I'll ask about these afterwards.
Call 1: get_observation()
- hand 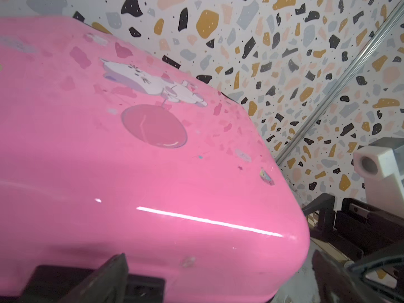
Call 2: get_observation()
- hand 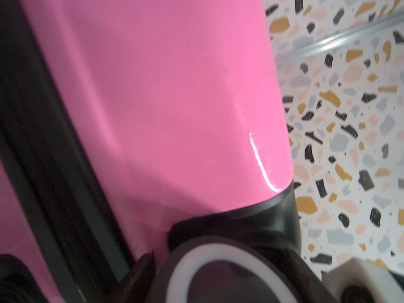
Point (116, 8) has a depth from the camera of 3.0 in.
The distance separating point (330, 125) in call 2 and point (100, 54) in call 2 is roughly 26.2 in.
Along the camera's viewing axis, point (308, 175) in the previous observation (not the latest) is 32.4 in out.
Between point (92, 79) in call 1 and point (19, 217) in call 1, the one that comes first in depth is point (19, 217) in call 1.
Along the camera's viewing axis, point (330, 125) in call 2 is 22.3 in out.
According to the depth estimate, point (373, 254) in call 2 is 18.0 in from the camera.
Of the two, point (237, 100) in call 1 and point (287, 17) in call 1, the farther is point (237, 100) in call 1.
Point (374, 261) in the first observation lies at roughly 5.8 in from the camera.
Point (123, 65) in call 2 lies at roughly 3.1 in from the camera.
